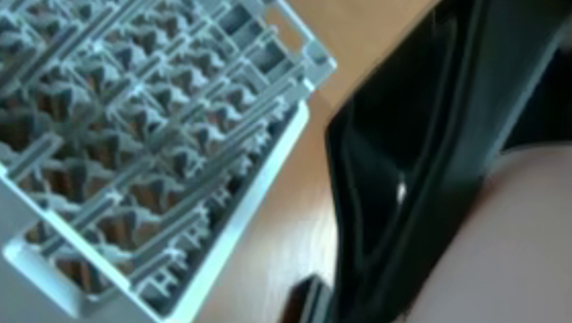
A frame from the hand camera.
1. depth of the point at (x=568, y=115)
Report lengths in centimeters. Format: JSON
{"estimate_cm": 14.4}
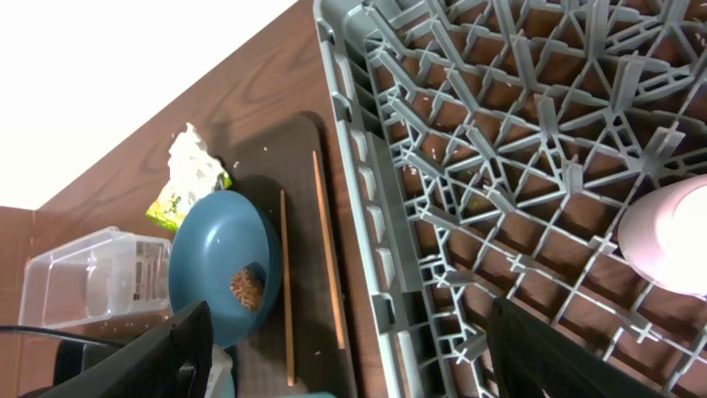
2. depth of the point at (x=271, y=154)
Report lengths in centimeters. Format: JSON
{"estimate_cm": 51.0}
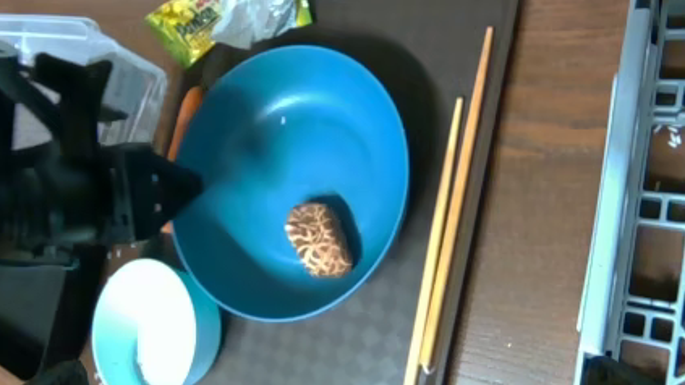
3. depth of the point at (x=502, y=211)
Report lengths in centimeters. Format: JSON
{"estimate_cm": 35.2}
